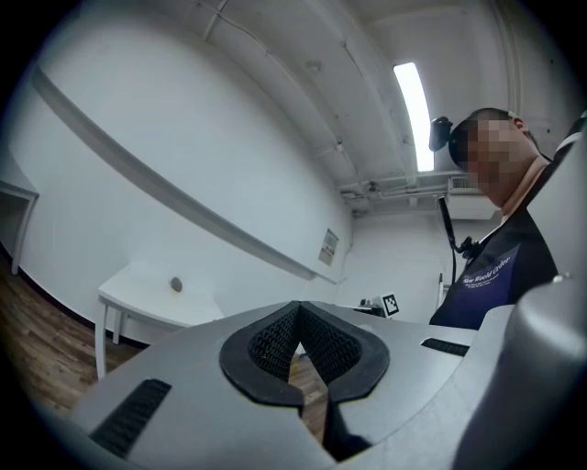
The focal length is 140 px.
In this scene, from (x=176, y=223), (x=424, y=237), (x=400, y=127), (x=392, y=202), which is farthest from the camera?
(x=392, y=202)

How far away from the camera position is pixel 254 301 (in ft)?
5.412

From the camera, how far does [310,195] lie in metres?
2.120

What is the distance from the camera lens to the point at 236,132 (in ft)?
4.107

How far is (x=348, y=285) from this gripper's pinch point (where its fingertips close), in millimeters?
2889

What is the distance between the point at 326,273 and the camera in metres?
2.463

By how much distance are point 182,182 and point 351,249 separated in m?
3.102

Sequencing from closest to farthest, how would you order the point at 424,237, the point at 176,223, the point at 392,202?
the point at 176,223
the point at 424,237
the point at 392,202

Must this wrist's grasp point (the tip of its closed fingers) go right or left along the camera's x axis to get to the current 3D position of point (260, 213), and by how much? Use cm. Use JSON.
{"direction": "left", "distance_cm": 41.1}

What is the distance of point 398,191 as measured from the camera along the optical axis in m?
2.212

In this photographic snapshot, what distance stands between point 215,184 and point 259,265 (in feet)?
3.524

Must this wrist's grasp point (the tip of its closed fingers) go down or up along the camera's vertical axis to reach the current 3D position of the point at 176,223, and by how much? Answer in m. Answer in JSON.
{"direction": "up", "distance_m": 0.159}

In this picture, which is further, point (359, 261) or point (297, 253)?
point (359, 261)

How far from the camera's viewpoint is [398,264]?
86.75 inches

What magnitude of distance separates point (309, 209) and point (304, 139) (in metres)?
1.188

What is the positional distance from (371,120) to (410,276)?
260.6cm

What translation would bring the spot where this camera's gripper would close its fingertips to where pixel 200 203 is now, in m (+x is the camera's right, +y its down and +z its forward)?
(-0.863, -0.334, 0.974)

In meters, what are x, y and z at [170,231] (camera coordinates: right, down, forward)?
(-1.175, -0.026, 1.035)

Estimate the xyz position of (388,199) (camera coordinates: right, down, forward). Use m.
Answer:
(1.980, -0.750, 2.604)

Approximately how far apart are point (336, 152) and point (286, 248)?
171.1 centimetres

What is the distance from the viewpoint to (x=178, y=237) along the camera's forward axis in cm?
108.9

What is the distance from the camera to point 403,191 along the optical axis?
216.7cm

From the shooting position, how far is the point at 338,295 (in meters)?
2.616

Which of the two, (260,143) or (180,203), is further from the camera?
(260,143)

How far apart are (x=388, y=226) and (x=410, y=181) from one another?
3.452ft

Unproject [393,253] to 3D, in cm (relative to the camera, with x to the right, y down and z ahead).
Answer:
(189.9, 37.3, 235.1)

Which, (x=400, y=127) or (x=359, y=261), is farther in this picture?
(x=359, y=261)
